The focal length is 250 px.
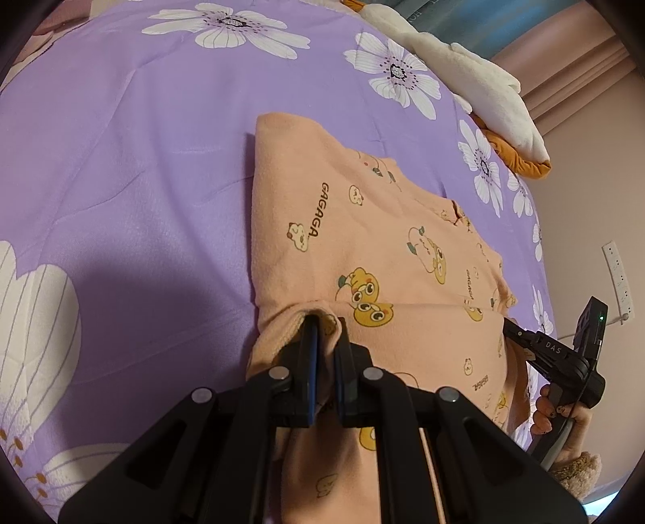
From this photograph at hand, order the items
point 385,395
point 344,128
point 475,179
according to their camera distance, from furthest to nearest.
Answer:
1. point 475,179
2. point 344,128
3. point 385,395

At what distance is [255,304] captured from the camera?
0.103 metres

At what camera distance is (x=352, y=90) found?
26.8cm

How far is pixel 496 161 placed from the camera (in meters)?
0.530

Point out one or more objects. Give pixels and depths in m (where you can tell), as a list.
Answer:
- pinkish wall (583, 193)
- peach garment (375, 257): 0.143 m
- bed (142, 168): 0.091 m

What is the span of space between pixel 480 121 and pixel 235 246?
0.800 meters

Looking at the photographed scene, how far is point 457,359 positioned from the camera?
0.453ft

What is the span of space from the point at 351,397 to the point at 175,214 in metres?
0.102

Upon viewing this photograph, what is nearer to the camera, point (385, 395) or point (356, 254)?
point (385, 395)

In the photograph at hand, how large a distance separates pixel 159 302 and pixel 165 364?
2.4 cm

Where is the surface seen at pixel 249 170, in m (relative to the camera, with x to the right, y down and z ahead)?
(-0.041, -0.052, 0.127)

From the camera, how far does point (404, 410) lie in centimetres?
5.8

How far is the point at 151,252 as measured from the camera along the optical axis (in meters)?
0.084

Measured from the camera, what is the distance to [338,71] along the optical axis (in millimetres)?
277

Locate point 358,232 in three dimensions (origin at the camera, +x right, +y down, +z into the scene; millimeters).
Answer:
(20, -18, 141)

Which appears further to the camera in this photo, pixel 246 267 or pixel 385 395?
pixel 246 267

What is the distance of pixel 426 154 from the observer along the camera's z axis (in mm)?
300

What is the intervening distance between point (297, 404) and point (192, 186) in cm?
10.5
